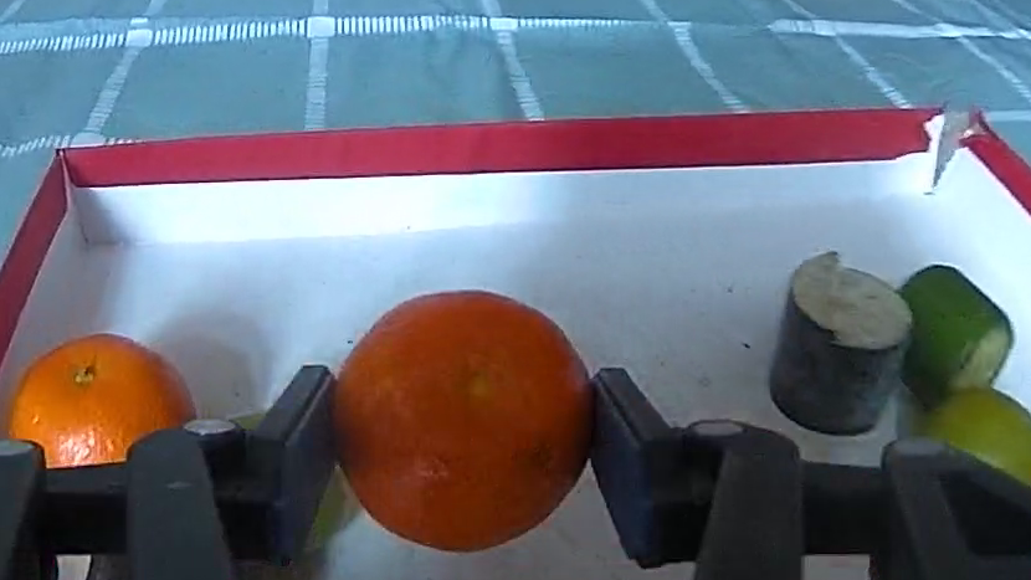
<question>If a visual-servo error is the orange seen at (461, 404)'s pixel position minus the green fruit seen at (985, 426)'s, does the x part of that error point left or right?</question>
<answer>left</answer>
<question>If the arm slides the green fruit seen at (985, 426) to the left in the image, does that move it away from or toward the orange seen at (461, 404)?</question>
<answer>toward</answer>
